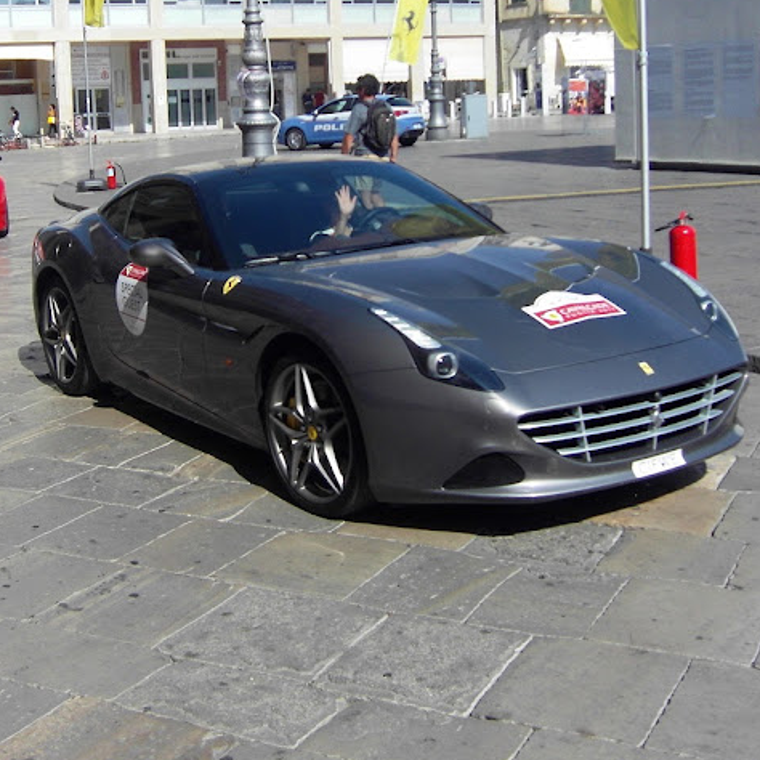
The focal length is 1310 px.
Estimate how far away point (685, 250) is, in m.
7.559
